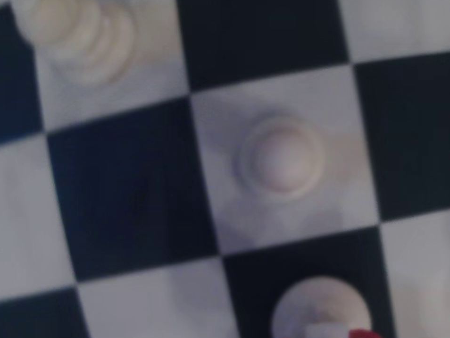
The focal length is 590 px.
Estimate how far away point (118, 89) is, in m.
0.127
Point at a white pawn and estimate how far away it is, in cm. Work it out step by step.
Position in the image: (281, 153)
Endpoints: (253, 191), (312, 129)
Span in pixels = √((312 - 253)² + (191 - 129)²) = 86 px
Physical span ≈ 1.8 cm
Distance = focal length × physical span / span in pixels = 590 × 1.8 / 86 = 12.3 cm
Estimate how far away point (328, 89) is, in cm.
12.8
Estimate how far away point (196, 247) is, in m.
0.132
